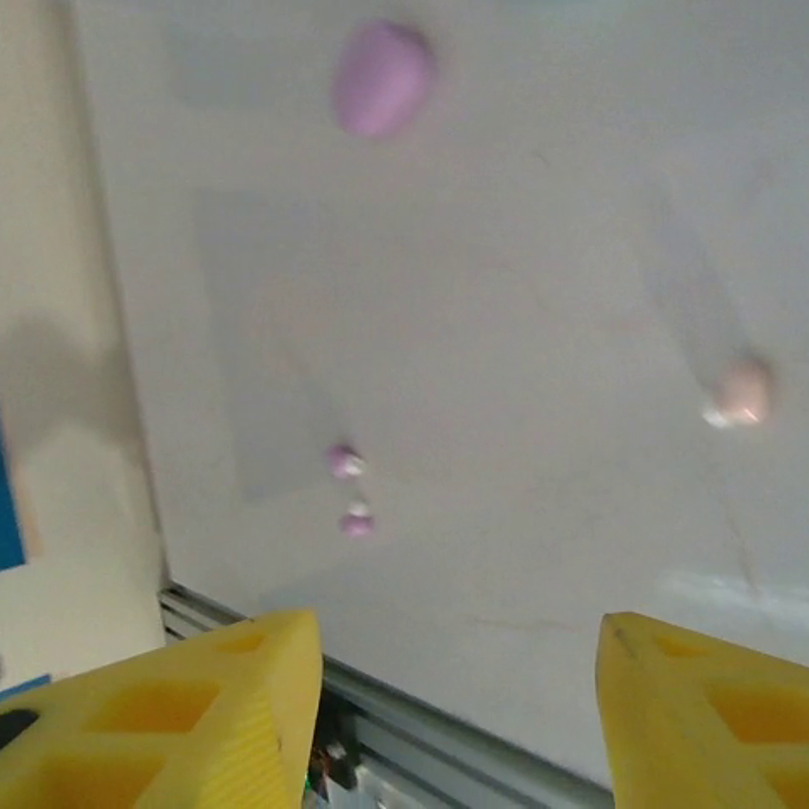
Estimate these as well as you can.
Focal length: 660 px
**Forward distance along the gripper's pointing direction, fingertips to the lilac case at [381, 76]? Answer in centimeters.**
28.2 cm

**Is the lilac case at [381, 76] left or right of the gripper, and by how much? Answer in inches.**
left 1.5 in

